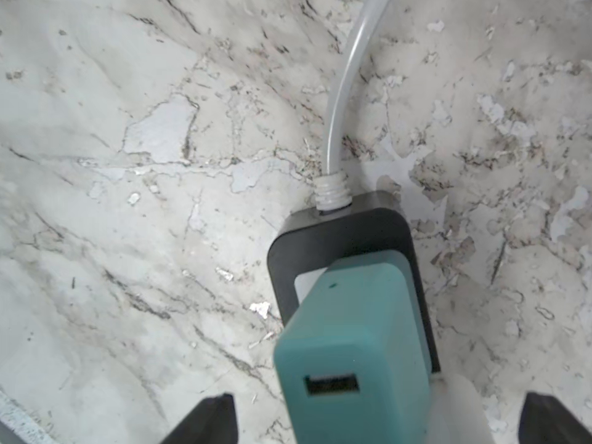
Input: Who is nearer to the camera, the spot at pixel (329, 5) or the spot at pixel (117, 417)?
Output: the spot at pixel (329, 5)
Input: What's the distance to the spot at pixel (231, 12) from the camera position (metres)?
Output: 0.155 meters
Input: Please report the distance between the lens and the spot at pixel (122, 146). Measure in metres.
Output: 0.172 meters
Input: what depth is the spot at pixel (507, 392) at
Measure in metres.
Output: 0.170 meters
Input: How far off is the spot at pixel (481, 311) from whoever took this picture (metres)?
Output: 0.165 meters
